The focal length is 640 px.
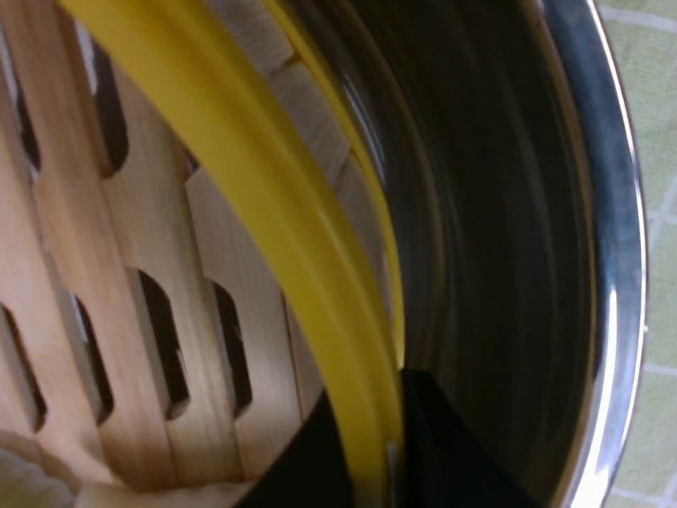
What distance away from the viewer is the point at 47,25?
110mm

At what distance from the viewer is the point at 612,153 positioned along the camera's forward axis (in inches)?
4.77

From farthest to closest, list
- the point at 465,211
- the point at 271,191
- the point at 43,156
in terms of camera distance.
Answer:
1. the point at 465,211
2. the point at 43,156
3. the point at 271,191

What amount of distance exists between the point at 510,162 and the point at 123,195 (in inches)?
3.05

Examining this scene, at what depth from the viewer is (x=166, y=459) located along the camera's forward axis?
141 mm

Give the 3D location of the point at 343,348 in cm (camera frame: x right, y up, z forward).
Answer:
(0.1, -1.1, 7.7)

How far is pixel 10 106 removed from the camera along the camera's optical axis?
11.8 cm

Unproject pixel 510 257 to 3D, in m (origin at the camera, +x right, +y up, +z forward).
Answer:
(0.038, -0.001, 0.139)

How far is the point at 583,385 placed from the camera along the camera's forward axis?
0.439ft

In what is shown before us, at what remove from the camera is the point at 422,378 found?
0.11 metres

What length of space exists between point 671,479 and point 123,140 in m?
0.18

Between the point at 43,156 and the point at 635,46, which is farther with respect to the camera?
the point at 635,46

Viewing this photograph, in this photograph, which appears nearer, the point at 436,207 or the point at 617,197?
the point at 617,197

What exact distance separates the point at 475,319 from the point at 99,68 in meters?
0.09

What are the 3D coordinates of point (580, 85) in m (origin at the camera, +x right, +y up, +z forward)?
(0.045, 0.032, 0.119)

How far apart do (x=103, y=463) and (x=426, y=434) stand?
8.6 centimetres

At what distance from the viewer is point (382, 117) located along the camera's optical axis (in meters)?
0.14

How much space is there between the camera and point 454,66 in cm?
13.1

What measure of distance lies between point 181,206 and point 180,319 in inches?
0.96

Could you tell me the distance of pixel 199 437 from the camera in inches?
5.42

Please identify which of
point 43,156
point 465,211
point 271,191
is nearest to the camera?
point 271,191
